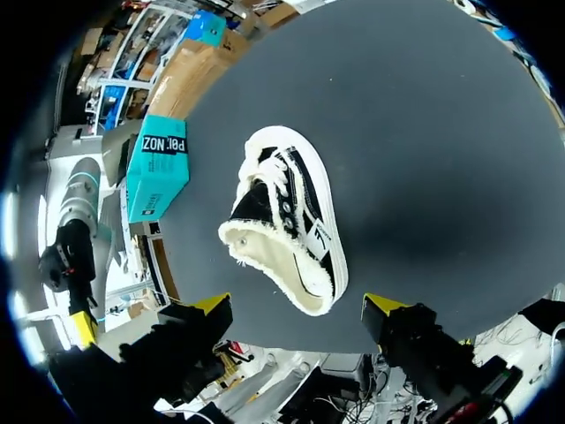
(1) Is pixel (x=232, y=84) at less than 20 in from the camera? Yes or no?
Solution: yes
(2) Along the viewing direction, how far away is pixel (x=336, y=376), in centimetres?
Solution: Pixel (x=336, y=376) sits about 78 cm away.
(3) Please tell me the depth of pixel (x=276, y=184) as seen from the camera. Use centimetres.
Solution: Its depth is about 19 cm.
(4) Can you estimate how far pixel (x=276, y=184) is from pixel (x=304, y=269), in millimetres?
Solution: Just about 102 mm.
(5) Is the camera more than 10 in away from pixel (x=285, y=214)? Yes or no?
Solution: no
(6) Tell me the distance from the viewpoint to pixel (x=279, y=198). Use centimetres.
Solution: That's 18 cm.
